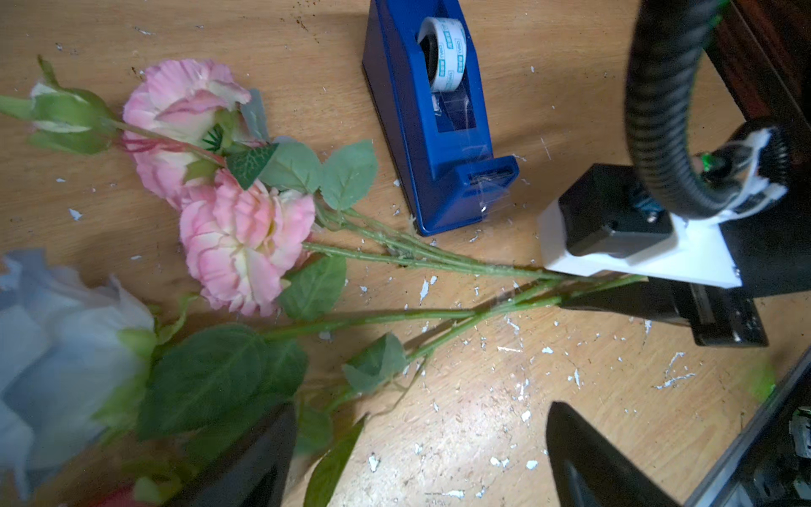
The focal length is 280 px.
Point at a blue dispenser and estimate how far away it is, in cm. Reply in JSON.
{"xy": [452, 175], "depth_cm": 16.5}
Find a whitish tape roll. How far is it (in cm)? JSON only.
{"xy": [446, 28], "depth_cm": 17.1}
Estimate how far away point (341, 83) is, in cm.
22.9
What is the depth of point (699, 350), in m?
0.280
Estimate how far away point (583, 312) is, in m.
0.248
